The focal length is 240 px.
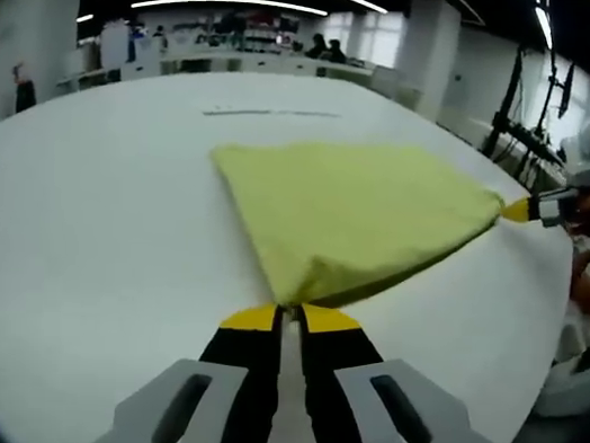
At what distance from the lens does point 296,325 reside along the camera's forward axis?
131mm

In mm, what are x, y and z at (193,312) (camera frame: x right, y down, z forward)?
(-59, 54, 124)

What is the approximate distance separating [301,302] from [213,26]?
6698mm

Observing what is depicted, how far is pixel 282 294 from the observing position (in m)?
0.13

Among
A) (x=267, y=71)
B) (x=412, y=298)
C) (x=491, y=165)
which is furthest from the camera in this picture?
(x=267, y=71)

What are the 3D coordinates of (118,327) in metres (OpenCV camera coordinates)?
(-0.102, 0.065, 0.102)

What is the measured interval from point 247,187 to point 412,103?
4323 mm

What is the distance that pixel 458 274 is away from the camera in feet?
0.58

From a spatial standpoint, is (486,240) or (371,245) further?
(486,240)

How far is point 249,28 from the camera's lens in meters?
4.40

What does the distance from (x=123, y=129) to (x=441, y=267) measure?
0.47 meters

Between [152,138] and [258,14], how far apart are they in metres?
6.50

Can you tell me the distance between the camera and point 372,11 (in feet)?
12.41

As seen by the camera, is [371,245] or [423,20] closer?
[371,245]

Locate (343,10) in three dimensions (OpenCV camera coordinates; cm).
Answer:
(135.9, -547.4, 435.9)

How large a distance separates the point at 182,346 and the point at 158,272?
5.5 centimetres

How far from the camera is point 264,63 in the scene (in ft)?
6.36

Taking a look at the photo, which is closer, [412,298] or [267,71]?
[412,298]

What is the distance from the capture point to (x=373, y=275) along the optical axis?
0.510 ft

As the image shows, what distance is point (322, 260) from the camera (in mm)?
145

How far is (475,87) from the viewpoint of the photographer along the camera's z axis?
305.2 centimetres

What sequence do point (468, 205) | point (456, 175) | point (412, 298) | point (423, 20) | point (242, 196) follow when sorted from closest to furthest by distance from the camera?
point (412, 298)
point (242, 196)
point (468, 205)
point (456, 175)
point (423, 20)

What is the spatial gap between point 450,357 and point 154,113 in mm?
531
